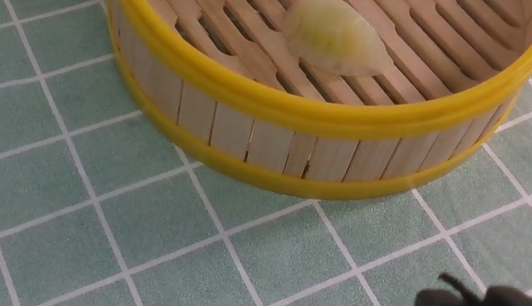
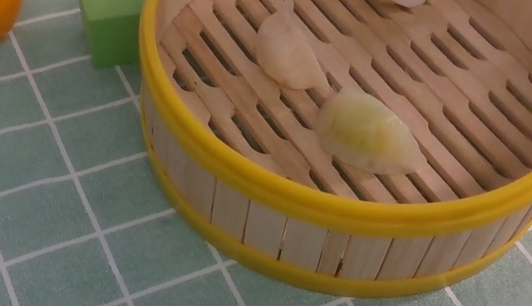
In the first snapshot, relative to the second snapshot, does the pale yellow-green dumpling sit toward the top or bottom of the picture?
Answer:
top
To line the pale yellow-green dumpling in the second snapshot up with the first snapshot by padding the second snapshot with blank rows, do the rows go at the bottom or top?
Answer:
bottom
